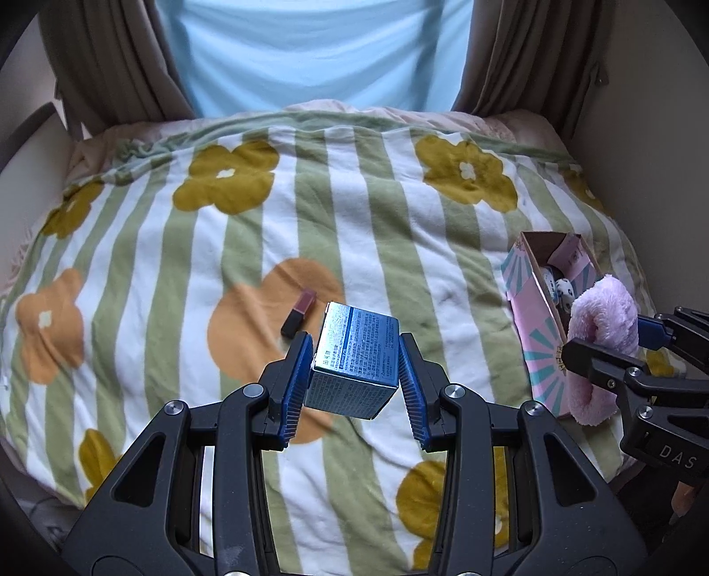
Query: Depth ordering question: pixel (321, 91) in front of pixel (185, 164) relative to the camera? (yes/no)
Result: no
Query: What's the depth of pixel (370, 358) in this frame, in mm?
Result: 101 mm
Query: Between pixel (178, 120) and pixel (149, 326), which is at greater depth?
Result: pixel (178, 120)
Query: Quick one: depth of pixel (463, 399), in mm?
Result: 72 mm
